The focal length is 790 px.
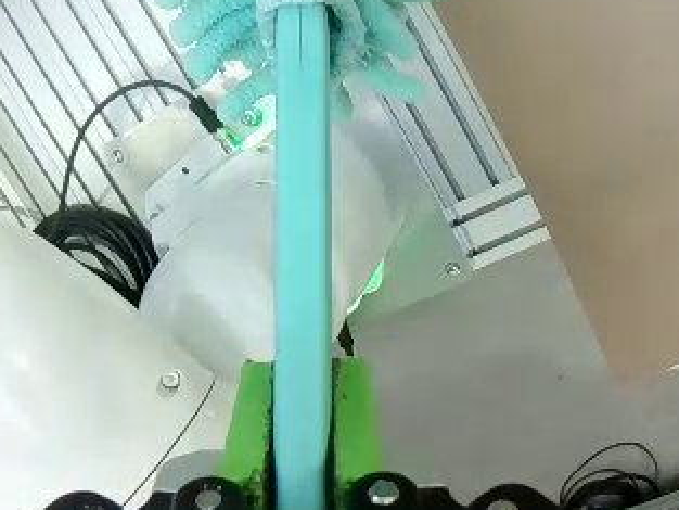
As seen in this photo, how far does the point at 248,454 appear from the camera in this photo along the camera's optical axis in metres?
0.119

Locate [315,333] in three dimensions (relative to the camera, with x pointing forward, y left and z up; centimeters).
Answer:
(12.8, 0.4, -1.3)

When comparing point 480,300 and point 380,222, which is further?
point 480,300

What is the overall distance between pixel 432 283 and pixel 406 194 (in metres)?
0.082

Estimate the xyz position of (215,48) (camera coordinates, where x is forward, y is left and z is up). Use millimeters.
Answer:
(147, 24, 40)

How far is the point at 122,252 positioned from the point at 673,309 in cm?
46.0

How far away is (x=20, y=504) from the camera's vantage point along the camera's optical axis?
10.74 inches

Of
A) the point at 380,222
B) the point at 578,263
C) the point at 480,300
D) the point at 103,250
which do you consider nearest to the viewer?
the point at 578,263

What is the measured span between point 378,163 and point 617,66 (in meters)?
0.213

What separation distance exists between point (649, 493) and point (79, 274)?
63.73 inches

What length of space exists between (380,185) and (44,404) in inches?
13.54

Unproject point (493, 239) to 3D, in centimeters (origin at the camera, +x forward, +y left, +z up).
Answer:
(60.8, -12.1, 1.1)

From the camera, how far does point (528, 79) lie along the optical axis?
423mm

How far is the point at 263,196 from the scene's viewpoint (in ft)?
1.545

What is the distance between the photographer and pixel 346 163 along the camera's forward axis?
0.545 m

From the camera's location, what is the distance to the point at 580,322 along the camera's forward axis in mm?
1473

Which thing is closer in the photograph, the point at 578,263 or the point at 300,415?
the point at 300,415

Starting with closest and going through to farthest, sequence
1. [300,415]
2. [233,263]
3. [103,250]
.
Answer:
[300,415]
[233,263]
[103,250]

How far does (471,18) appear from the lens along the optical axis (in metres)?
0.414

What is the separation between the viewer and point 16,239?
12.40 inches

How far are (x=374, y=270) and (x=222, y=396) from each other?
0.237m

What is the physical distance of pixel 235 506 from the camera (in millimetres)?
103

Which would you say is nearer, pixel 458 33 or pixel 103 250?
pixel 458 33
